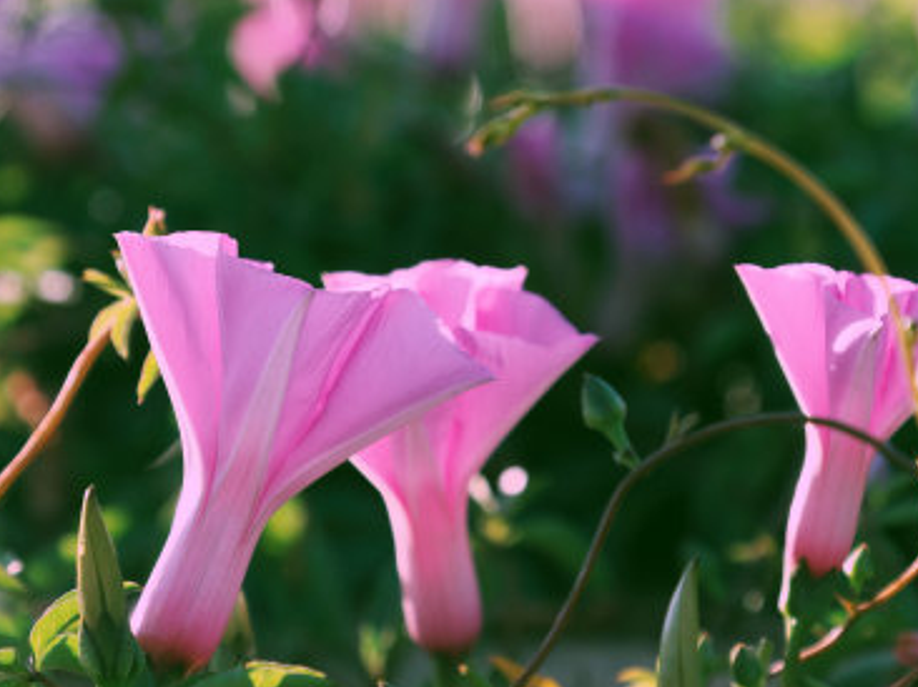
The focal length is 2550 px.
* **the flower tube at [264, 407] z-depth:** 32.9 cm
